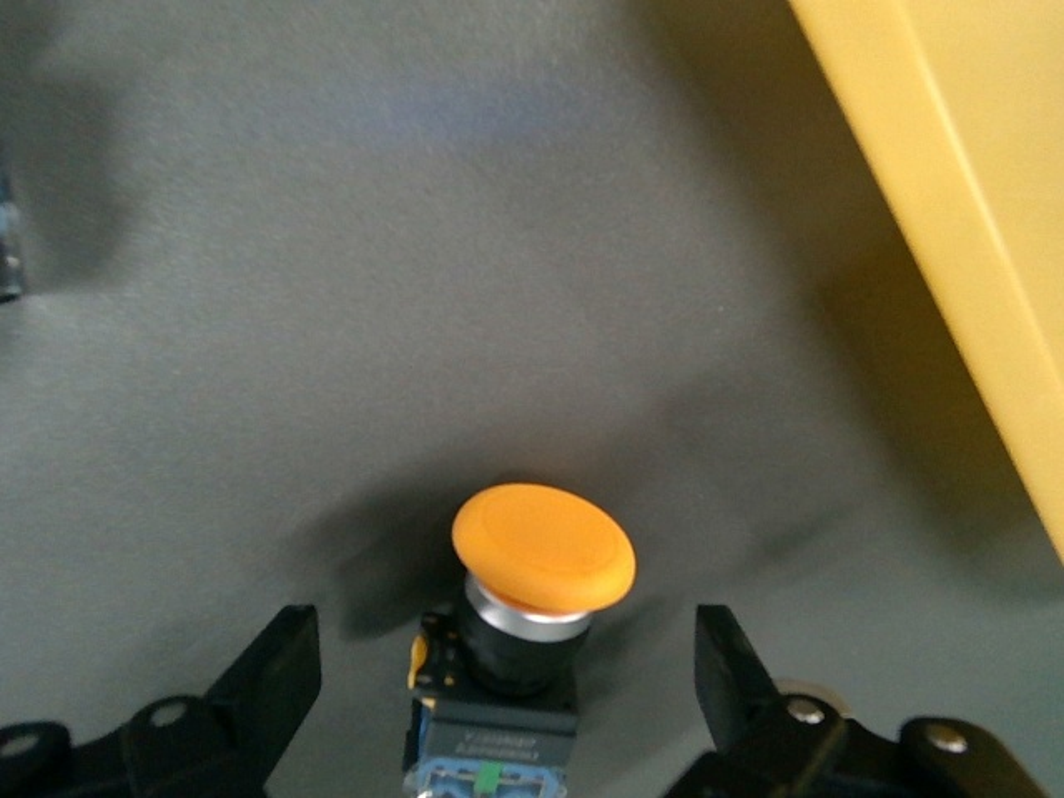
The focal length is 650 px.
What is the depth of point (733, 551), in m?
0.16
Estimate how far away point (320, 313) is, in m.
0.13
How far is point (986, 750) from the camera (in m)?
0.09
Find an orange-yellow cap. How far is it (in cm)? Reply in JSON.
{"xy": [537, 544], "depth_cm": 12.9}
